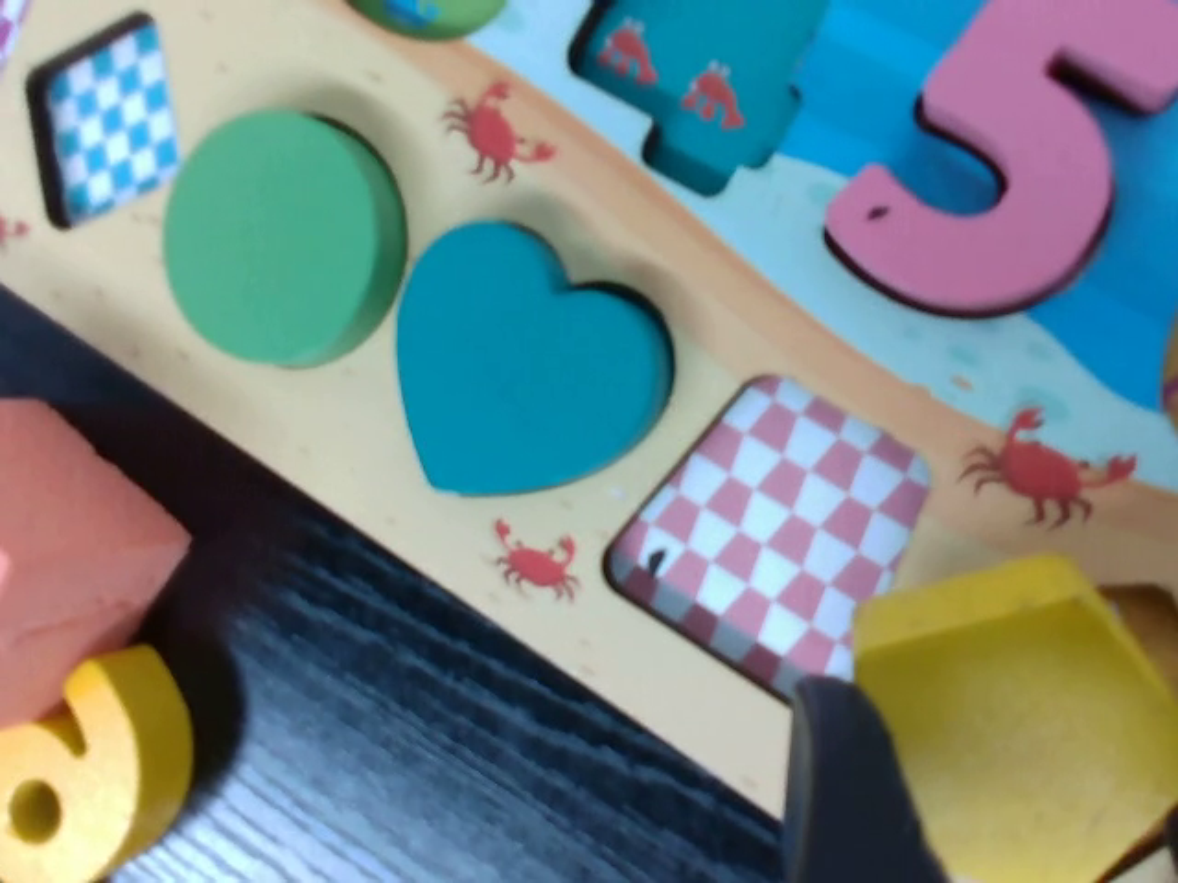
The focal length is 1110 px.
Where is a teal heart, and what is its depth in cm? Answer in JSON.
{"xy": [534, 376], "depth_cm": 10.1}
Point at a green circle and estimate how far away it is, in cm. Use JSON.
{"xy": [284, 225], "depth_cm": 10.4}
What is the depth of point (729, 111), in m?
0.098
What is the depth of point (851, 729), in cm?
9.9
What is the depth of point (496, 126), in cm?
10.2
